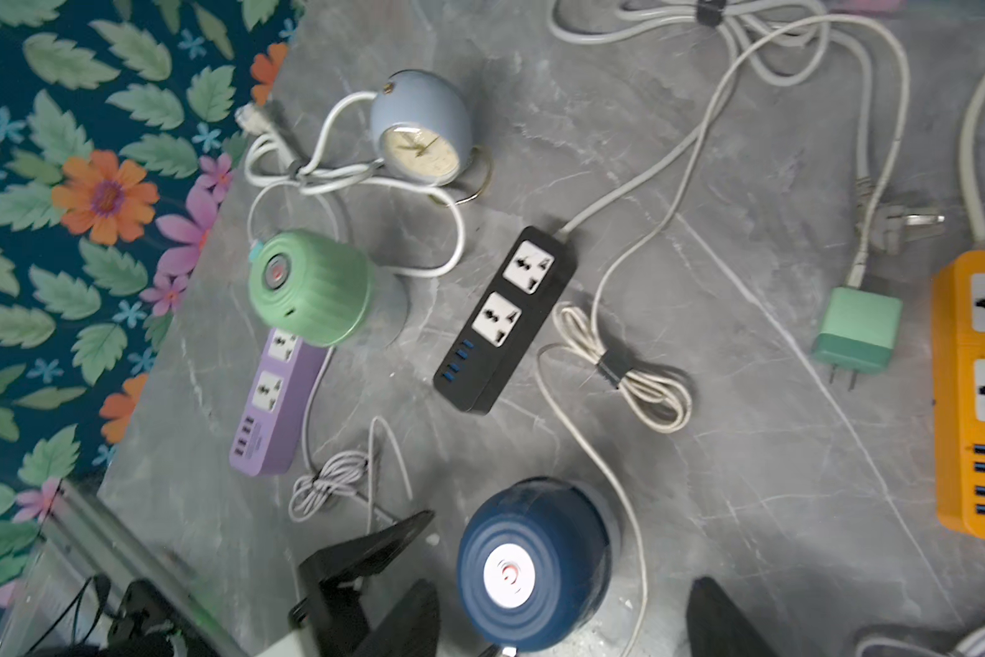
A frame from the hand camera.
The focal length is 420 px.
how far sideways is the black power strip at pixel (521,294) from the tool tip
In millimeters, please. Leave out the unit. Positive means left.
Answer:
+27
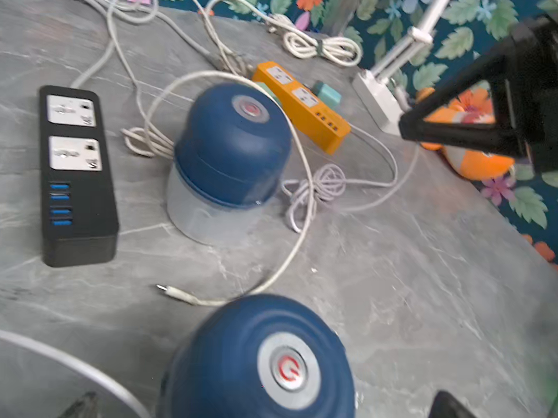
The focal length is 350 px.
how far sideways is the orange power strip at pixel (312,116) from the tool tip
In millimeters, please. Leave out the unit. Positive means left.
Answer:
-55
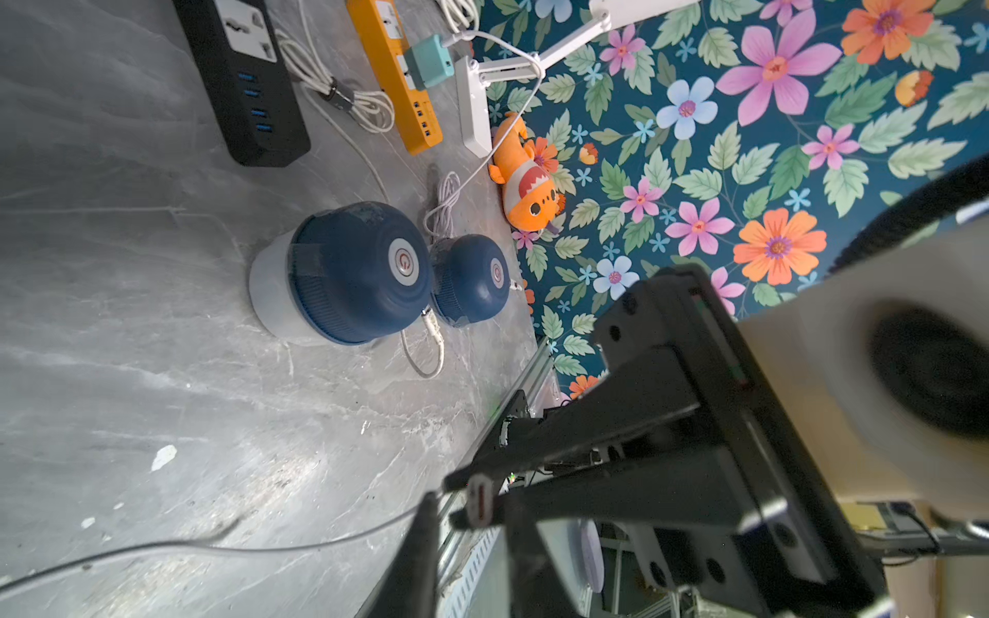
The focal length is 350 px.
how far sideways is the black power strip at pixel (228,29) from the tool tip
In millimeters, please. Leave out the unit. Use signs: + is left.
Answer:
+166
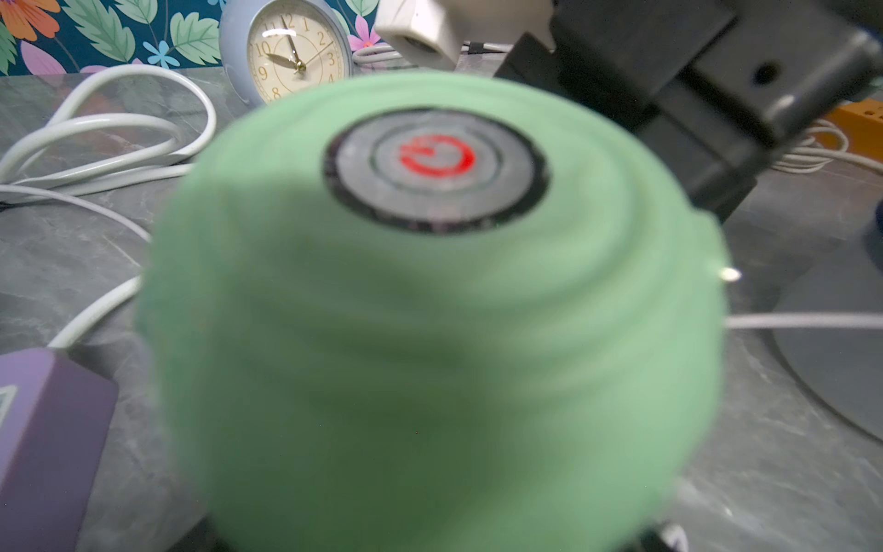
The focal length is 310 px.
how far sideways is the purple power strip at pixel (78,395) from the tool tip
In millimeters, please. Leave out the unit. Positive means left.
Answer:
+135
